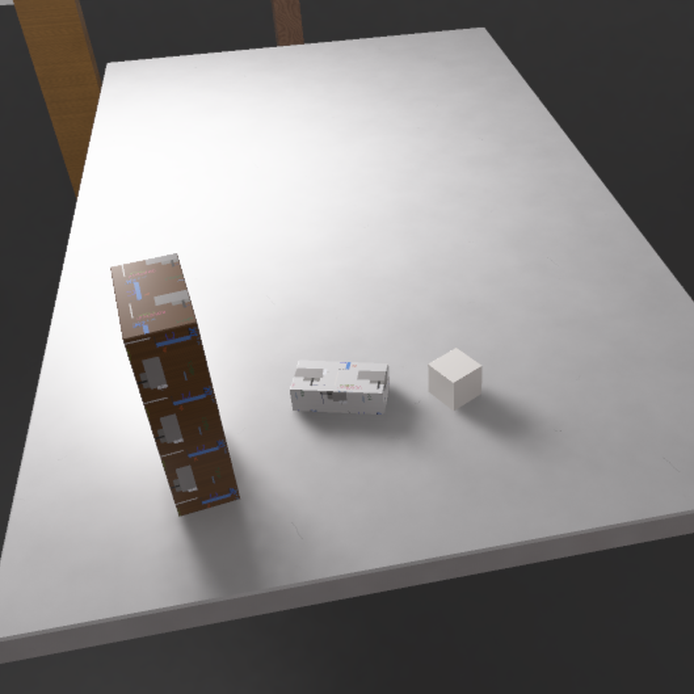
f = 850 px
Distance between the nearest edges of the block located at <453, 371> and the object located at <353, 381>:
0.037 meters
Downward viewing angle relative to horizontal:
39 degrees
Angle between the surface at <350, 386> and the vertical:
88 degrees
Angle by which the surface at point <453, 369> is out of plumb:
90 degrees
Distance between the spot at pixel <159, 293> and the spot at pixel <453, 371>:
0.269 meters
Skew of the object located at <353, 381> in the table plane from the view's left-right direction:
9 degrees
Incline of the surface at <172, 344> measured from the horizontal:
90 degrees
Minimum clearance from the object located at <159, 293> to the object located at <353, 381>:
0.065 meters
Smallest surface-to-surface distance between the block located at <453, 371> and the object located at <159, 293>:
0.188 meters
